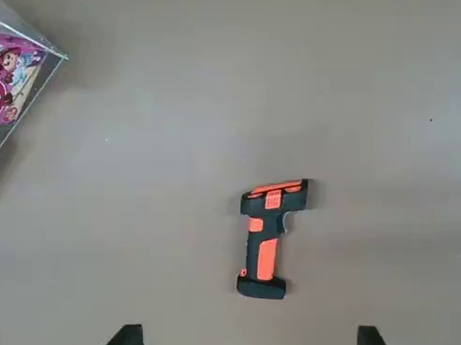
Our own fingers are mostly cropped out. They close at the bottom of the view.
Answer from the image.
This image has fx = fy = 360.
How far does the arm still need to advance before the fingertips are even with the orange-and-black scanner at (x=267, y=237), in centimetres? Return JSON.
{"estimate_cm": 39.3}

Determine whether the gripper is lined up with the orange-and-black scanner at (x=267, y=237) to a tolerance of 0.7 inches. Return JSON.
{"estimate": false}

